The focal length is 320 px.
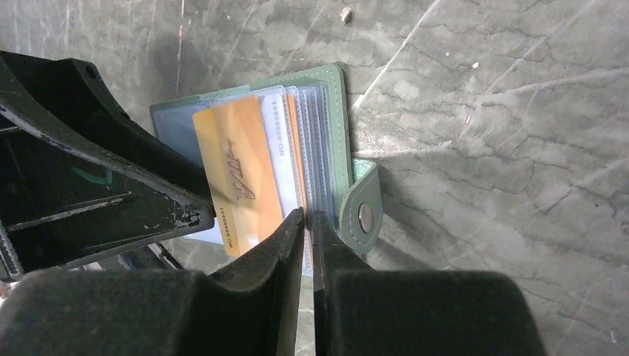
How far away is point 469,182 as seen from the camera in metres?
0.118

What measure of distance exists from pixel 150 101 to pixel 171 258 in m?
0.136

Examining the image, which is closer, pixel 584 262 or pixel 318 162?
pixel 584 262

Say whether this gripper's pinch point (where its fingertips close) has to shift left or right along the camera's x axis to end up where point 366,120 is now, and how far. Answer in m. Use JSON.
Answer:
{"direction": "right", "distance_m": 0.026}

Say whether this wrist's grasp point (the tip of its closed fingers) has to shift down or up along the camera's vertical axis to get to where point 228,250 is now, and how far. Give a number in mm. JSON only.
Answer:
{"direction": "down", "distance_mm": 25}

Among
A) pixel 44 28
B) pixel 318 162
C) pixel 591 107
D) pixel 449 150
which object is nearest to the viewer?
pixel 591 107

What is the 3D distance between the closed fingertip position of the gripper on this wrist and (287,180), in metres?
0.020

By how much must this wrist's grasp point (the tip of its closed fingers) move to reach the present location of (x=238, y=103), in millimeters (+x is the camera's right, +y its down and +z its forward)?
(-35, -55, 9)

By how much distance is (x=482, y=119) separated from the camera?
111 millimetres

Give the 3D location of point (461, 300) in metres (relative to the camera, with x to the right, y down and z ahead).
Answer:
(0.014, 0.012, 0.031)

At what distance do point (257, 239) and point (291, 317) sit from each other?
0.088 meters

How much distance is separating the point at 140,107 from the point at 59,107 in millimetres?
80

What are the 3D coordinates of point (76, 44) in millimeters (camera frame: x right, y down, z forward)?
(-232, -125, 302)

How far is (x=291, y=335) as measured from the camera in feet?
0.315

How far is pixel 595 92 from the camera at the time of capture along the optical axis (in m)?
0.091

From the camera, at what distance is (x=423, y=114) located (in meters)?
0.122

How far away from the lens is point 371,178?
13.2 cm

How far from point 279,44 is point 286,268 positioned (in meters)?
0.115

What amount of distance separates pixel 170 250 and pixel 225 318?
27.3cm

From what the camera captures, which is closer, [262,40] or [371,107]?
[371,107]

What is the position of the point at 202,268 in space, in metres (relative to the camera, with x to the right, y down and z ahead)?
(-0.093, 0.073, 0.255)

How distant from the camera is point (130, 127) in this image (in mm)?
189

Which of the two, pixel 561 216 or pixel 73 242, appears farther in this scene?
pixel 73 242

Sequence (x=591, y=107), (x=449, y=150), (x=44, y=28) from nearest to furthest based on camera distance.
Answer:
(x=591, y=107), (x=449, y=150), (x=44, y=28)

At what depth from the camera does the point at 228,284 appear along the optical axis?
0.069 meters

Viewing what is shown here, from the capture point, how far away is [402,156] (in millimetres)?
131
